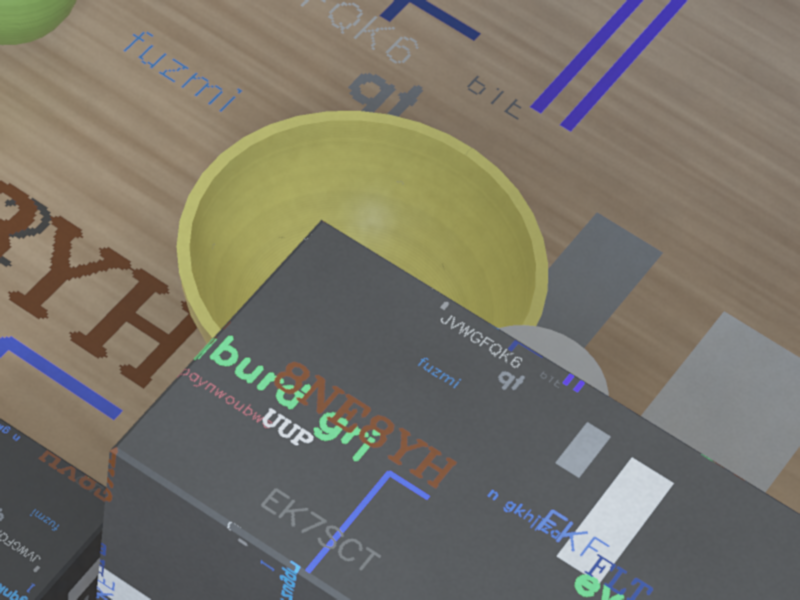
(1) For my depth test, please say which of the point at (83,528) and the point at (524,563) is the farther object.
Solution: point at (83,528)
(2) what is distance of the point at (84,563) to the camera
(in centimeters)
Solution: 62.5
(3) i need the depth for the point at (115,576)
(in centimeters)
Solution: 47.9
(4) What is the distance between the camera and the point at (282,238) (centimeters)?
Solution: 71.5
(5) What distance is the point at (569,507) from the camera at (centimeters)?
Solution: 45.5
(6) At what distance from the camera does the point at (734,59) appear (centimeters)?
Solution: 78.2
